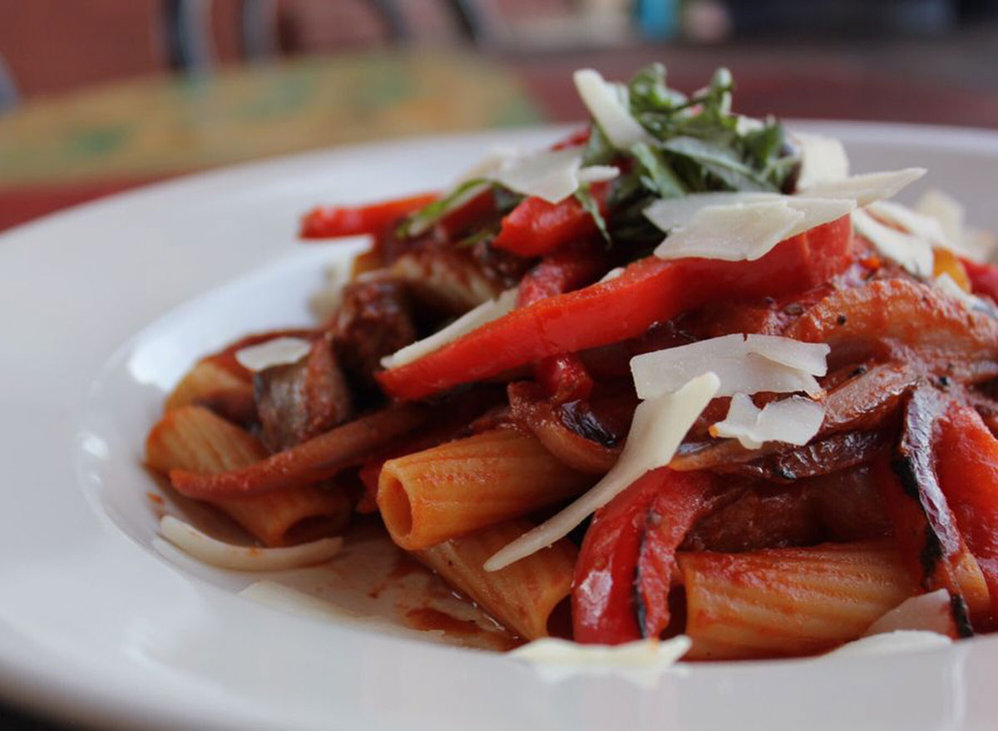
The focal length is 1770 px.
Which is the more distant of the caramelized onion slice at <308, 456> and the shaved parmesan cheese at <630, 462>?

The caramelized onion slice.

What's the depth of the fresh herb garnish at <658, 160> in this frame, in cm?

Approx. 33.9 cm.

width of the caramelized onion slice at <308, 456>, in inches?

Approx. 0.3 in.

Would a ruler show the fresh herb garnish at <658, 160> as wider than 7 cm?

Nope.

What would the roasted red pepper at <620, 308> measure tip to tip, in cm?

Approx. 8.5 cm.

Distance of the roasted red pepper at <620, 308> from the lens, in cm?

Approx. 30.4 cm.

